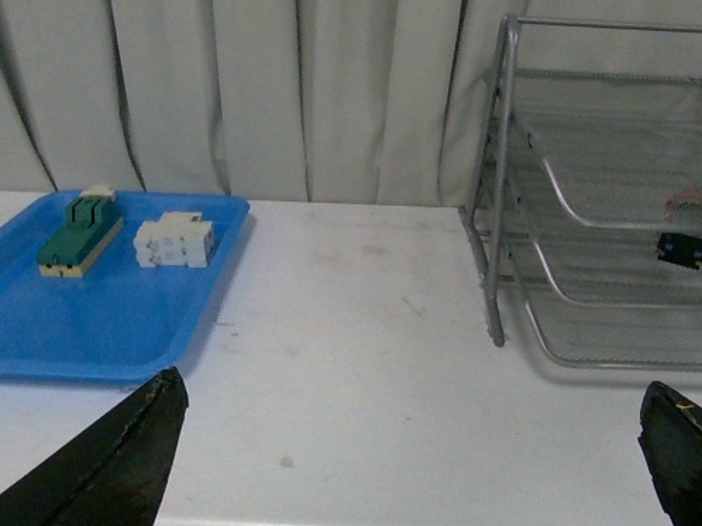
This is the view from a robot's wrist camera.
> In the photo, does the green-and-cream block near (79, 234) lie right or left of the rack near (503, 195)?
left
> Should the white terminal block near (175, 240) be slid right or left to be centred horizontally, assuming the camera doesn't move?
right
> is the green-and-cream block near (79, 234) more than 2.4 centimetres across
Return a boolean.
true
